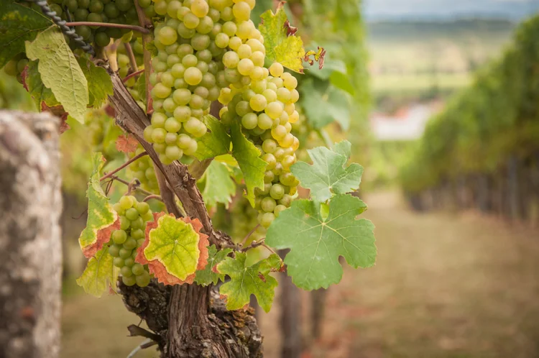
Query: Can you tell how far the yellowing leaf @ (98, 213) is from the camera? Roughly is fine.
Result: 21in.
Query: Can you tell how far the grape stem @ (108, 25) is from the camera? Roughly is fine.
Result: 21in.
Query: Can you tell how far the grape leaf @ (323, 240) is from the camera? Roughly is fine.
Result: 21in.
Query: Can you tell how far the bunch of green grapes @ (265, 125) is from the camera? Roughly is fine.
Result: 21in.
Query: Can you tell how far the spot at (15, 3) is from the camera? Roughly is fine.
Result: 21in.
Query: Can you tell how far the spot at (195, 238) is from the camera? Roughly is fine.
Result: 22in.
